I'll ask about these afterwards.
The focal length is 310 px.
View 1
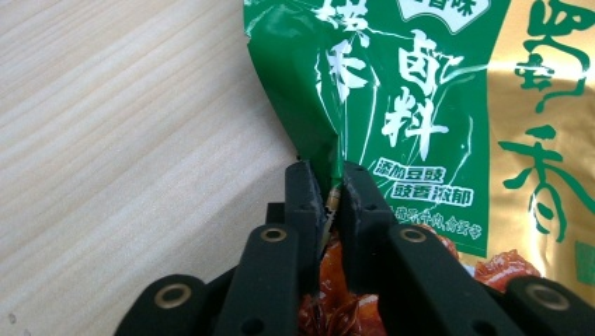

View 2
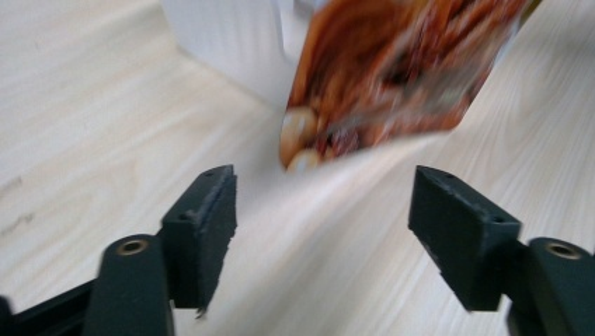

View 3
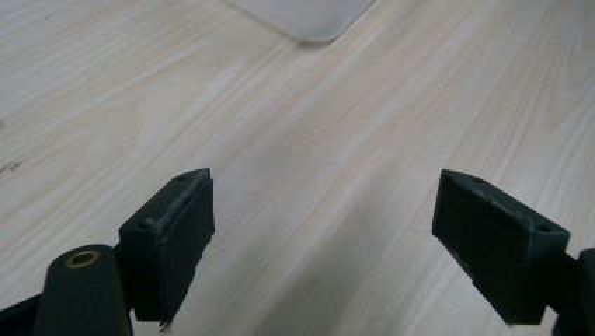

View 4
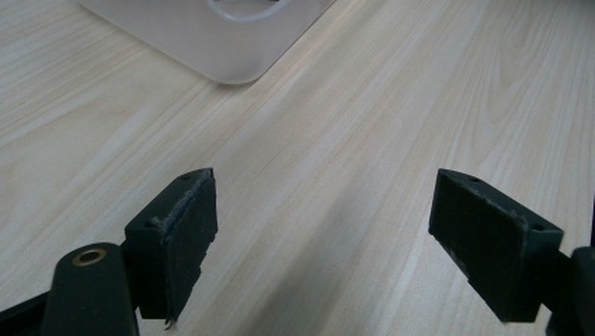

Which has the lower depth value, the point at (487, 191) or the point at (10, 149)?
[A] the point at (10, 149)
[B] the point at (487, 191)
B
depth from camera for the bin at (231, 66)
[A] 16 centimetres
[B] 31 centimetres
A
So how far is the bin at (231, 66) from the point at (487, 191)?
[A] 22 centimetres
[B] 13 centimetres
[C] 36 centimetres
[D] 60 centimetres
B
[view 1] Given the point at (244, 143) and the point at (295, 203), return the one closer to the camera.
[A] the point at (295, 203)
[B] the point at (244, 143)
A
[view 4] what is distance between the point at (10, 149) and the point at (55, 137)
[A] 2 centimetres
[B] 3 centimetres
A
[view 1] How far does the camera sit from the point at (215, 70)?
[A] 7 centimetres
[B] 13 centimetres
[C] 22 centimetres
B
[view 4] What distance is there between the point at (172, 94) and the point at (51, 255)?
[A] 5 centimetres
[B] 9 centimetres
B
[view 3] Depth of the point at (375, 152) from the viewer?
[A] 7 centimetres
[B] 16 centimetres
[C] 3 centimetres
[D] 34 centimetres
B
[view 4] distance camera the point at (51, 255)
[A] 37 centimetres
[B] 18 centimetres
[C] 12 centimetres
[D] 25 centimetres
C
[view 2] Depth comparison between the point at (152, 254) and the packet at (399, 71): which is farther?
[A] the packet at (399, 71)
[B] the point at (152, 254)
A
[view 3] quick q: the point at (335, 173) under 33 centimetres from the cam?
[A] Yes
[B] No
A
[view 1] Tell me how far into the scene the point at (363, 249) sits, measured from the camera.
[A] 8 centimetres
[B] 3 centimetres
A
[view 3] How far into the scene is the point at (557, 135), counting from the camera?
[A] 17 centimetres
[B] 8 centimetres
A
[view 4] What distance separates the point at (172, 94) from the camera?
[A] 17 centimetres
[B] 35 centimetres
A
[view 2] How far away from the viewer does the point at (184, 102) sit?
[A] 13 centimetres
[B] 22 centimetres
B
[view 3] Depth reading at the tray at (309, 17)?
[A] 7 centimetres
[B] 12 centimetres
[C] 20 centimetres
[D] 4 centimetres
C
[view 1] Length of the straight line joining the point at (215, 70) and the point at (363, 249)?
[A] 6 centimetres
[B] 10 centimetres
B
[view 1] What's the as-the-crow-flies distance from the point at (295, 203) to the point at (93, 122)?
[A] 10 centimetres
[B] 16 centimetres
A
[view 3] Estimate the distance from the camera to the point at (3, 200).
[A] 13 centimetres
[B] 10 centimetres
A
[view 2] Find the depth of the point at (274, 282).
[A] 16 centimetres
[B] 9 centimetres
A
